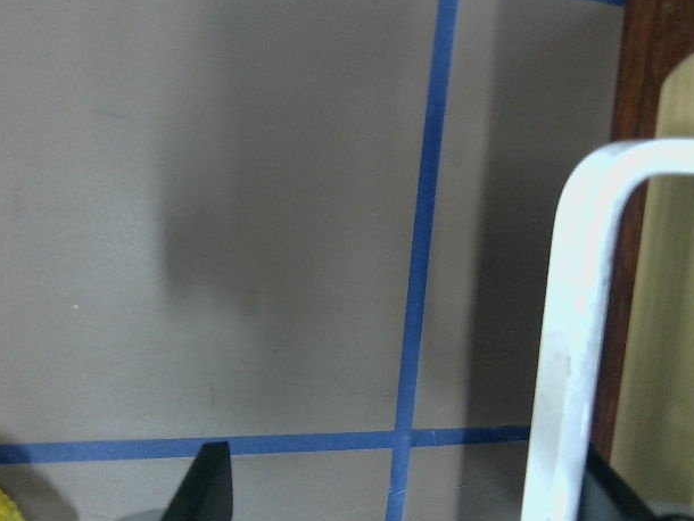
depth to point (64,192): 22 centimeters.
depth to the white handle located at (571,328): 12 centimeters.
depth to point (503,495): 31 centimeters.
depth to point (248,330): 25 centimeters.
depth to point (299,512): 28 centimeters.
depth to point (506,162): 27 centimeters.
